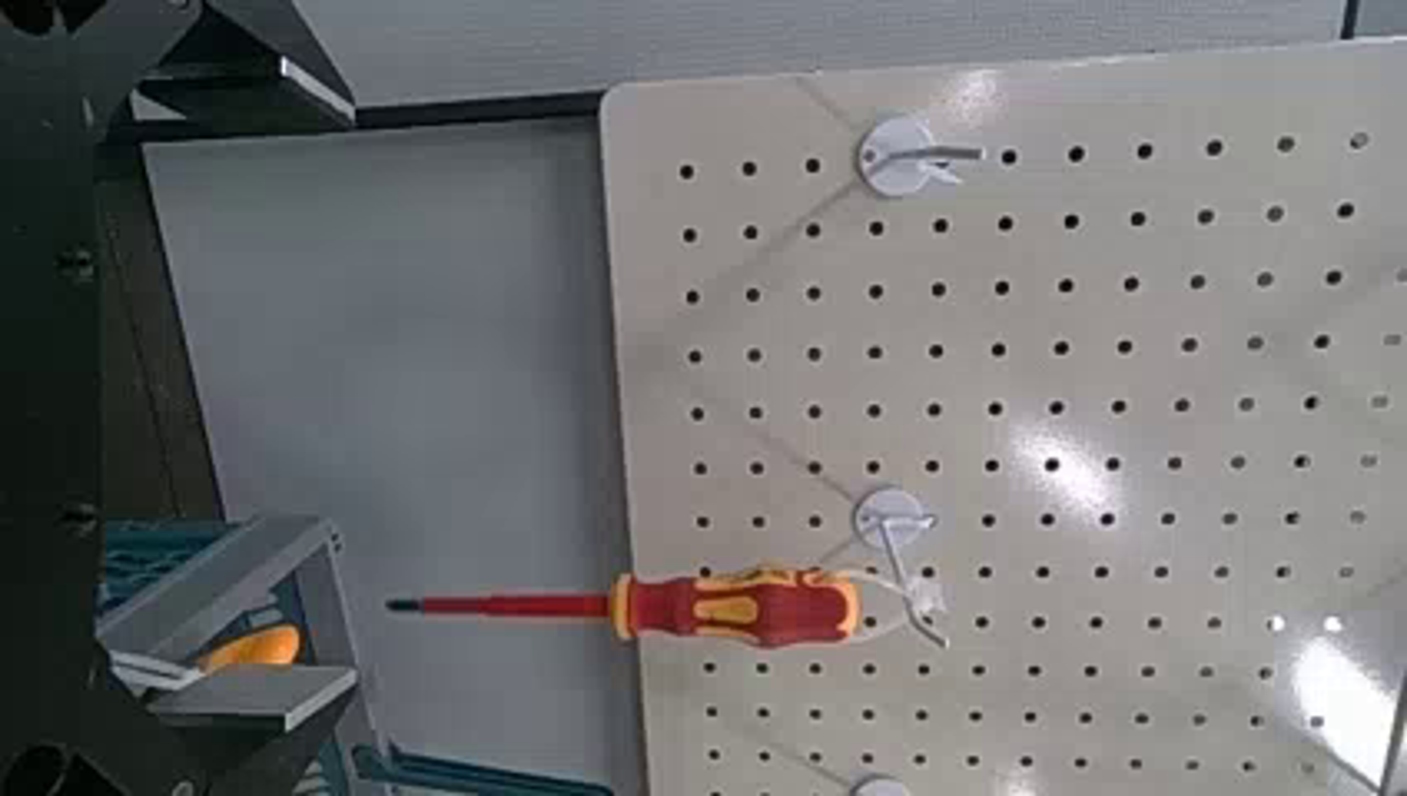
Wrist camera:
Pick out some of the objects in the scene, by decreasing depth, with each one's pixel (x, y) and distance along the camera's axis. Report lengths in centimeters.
1. white pegboard hook: [887, 519]; 36.1 cm
2. white pegboard: [1133, 333]; 33.0 cm
3. white pegboard hook: [900, 157]; 31.4 cm
4. orange handled tool: [761, 605]; 28.6 cm

